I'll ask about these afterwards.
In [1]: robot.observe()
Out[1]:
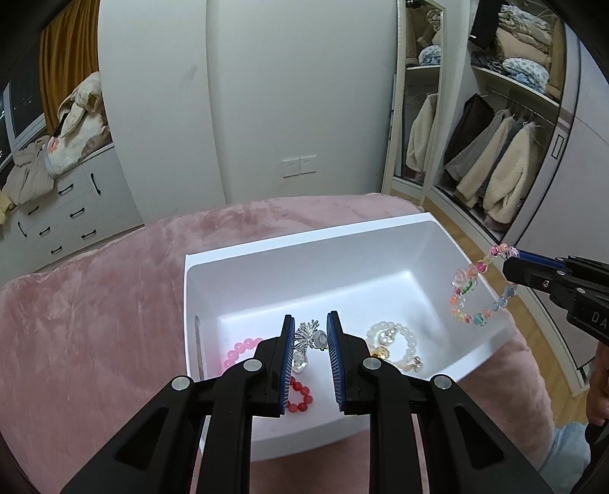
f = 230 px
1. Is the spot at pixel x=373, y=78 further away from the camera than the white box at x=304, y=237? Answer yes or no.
Yes
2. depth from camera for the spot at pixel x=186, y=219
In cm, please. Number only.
37.3
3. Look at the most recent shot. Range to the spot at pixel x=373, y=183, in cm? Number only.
133.0
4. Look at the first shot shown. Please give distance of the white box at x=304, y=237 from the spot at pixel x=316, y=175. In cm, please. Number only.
102.9
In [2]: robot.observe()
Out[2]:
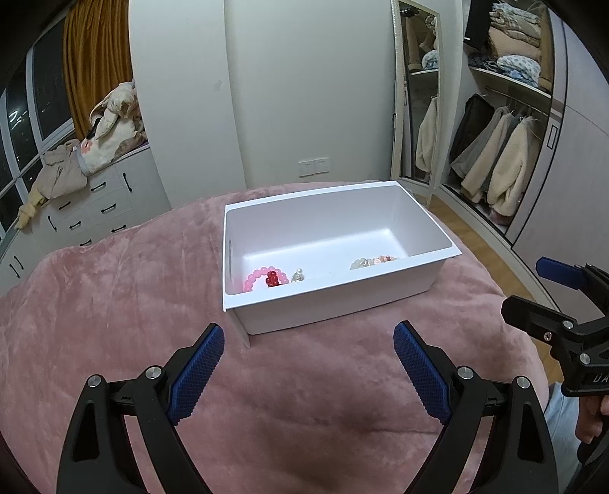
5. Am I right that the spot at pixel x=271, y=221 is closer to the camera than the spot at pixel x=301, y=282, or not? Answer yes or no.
No
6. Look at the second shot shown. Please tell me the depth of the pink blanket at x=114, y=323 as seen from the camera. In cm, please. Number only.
29.3
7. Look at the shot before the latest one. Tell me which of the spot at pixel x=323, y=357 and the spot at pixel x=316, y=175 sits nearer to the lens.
spot at pixel x=323, y=357
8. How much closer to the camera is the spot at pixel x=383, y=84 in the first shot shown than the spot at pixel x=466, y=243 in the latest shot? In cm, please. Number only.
37.3
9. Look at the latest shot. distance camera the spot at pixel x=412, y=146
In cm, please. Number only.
173.3
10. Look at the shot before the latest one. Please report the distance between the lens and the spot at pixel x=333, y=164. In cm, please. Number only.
114.4
